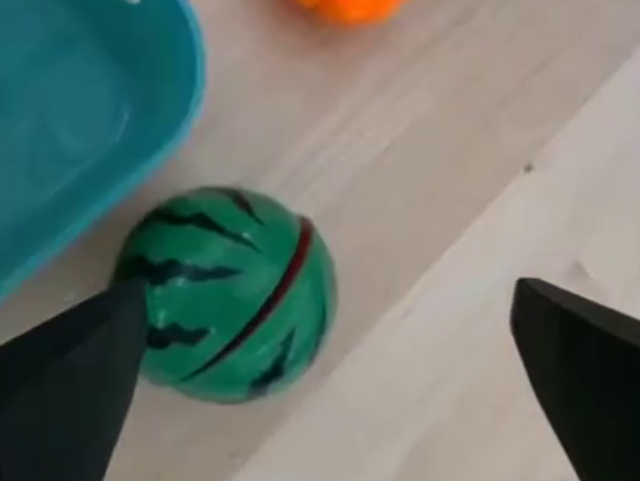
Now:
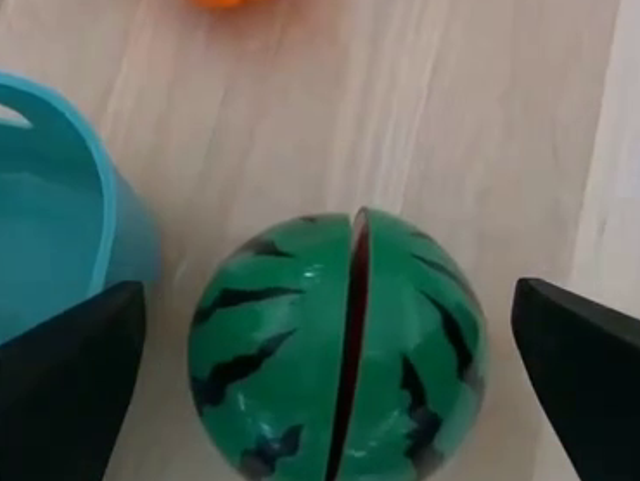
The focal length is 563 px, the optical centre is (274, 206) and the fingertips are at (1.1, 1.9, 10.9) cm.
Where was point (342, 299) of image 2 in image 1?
[279, 271]
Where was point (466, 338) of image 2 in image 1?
[323, 334]
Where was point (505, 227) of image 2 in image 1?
[355, 277]
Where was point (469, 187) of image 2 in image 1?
[353, 238]
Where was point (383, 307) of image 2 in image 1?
[295, 289]
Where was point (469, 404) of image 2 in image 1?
[296, 372]
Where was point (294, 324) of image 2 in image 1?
[244, 268]
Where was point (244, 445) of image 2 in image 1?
[150, 322]
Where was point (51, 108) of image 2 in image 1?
[177, 9]
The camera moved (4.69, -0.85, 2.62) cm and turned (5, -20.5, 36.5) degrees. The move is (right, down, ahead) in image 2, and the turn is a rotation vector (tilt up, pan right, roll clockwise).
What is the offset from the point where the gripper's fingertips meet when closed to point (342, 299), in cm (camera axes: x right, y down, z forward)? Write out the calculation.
Same point in image 1: (279, 271)
Lens distortion: small
With the camera's turn undone = (279, 271) rotated by (-5, 20.5, -36.5) degrees = (537, 242)
Shift in x = 537 − 342 = 195 px
Pixels from centre = 537 − 274 = 263 px
Depth = (focal length × move right − pixels from centre × move ahead) ÷ shift = (563 × 4.69 − 263 × 2.62) ÷ 195 = (2640.47 − 689.06) ÷ 195 = 1951.41 ÷ 195 = 10.0 cm
Right of the camera = (x − centre x) × depth ÷ focal length = (342 − 274) × 10.0 ÷ 563 = 1.2 cm
Down from the camera = (y − centre y) × depth ÷ focal length = (299 − 206) × 10.0 ÷ 563 = 1.7 cm
Offset = (right, down, depth) − fingertips = (1.2, 1.7, 10.0) − (1.1, 1.9, 10.9) = (0.1, -0.2, -0.9) cm
Between the fingers? yes
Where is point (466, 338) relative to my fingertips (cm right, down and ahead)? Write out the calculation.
Same point in image 1: (323, 334)
Lens distortion: small
With the camera's turn undone = (323, 334) rotated by (-5, 20.5, -36.5) degrees = (629, 272)
Shift in x = 629 − 466 = 163 px
Pixels from centre = 629 − 274 = 355 px
Depth = (focal length × move right − pixels from centre × move ahead) ÷ shift = (563 × 4.69 − 355 × 2.62) ÷ 163 = (2640.47 − 930.1) ÷ 163 = 1710.37 ÷ 163 = 10.5 cm
Right of the camera = (x − centre x) × depth ÷ focal length = (466 − 274) × 10.5 ÷ 563 = 3.6 cm
Down from the camera = (y − centre y) × depth ÷ focal length = (338 − 206) × 10.5 ÷ 563 = 2.5 cm
Offset = (right, down, depth) − fingertips = (3.6, 2.5, 10.5) − (1.1, 1.9, 10.9) = (2.5, 0.6, -0.4) cm
Between the fingers? maybe
